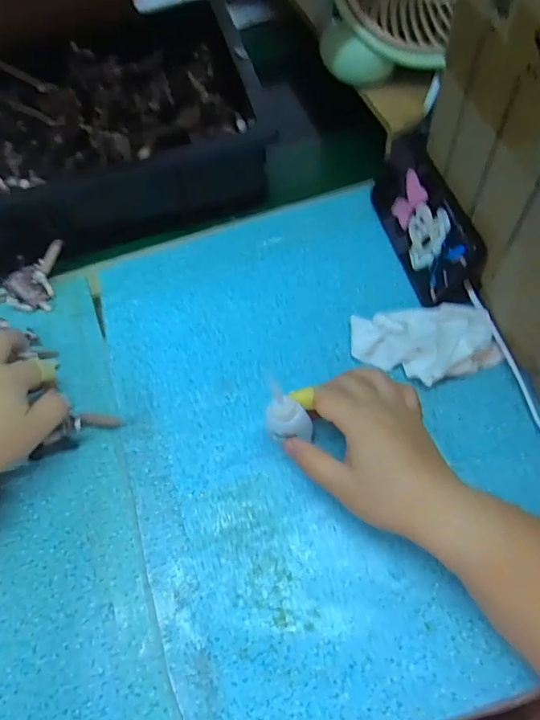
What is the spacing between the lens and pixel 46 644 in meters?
0.315

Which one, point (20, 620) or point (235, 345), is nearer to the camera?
point (20, 620)

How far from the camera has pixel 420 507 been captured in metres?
0.277

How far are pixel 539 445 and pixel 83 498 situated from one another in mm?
341

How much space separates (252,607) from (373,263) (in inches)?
12.09

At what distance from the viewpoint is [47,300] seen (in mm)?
458

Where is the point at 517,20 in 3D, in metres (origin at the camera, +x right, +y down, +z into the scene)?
(0.137, -0.188, 0.260)

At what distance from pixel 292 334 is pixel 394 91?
0.964 ft

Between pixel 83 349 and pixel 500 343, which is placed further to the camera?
pixel 83 349

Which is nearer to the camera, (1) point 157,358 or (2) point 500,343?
(2) point 500,343

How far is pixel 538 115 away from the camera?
0.865 feet

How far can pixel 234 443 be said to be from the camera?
0.370 m

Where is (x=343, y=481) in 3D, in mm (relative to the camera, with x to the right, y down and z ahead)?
(48, 79, 305)

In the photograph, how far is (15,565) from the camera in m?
0.342

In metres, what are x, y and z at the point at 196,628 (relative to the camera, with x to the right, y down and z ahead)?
(-0.048, 0.177, 0.309)

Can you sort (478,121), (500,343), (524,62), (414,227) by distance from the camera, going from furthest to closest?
(414,227) > (500,343) > (478,121) > (524,62)

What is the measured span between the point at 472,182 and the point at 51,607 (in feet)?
1.406

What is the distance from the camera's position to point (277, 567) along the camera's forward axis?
322 millimetres

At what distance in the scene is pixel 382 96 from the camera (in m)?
0.499

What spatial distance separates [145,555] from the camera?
333mm

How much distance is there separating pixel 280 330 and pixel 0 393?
22.2cm

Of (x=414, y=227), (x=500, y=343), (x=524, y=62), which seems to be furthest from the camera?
(x=414, y=227)

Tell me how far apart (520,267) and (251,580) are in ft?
0.926
